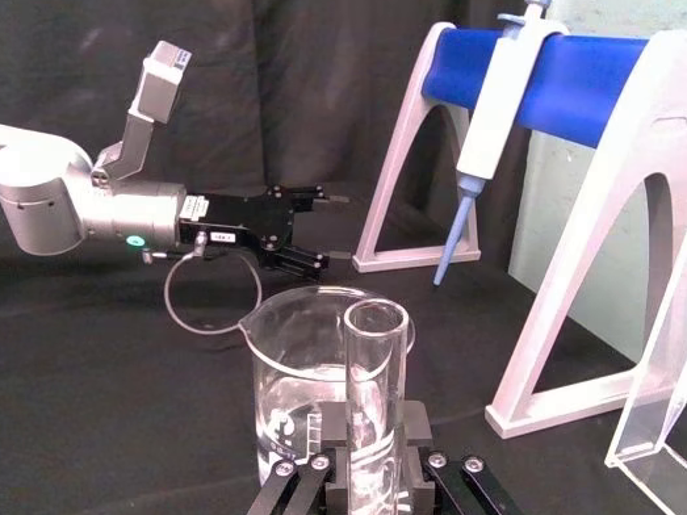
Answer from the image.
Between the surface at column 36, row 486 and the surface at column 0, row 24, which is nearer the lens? surface at column 36, row 486
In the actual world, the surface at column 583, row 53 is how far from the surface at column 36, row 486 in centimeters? 46
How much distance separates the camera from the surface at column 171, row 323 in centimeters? 50
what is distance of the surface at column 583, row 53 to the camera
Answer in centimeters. 35
